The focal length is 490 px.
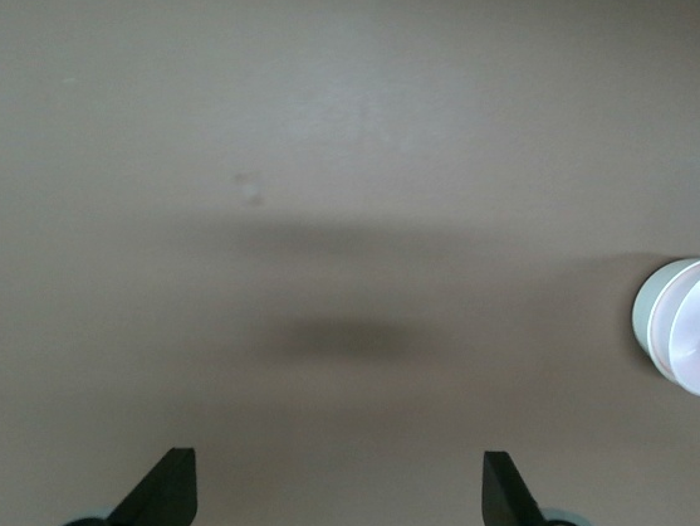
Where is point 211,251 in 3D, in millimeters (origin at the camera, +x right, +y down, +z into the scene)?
(-117, -10, 420)

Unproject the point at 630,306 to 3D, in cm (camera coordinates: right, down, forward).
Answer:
(25.8, 4.0, 43.4)

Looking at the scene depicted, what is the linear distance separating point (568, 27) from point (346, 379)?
350mm

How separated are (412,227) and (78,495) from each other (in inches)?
15.80

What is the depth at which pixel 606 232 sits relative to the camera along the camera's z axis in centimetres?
42.1

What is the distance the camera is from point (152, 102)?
39.4 cm

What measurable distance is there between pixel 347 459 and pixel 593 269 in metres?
0.288

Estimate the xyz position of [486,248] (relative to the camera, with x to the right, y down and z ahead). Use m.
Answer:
(0.120, -0.013, 0.423)

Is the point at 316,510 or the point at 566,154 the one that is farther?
the point at 316,510

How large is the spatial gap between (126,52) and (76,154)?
91mm

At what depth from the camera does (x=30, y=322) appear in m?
0.431

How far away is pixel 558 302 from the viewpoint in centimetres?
43.4

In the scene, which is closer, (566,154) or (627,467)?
(566,154)

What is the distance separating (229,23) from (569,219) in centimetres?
32.3

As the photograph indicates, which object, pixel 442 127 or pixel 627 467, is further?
pixel 627 467

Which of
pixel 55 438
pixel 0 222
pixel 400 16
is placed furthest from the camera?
pixel 55 438

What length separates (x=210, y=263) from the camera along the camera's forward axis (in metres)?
0.422

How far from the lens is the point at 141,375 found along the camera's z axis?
44.2 centimetres

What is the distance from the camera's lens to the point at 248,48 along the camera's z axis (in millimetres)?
386

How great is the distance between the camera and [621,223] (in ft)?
1.374

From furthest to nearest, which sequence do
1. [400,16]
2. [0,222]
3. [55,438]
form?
[55,438], [0,222], [400,16]

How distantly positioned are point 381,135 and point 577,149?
16.7cm

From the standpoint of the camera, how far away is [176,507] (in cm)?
13.7
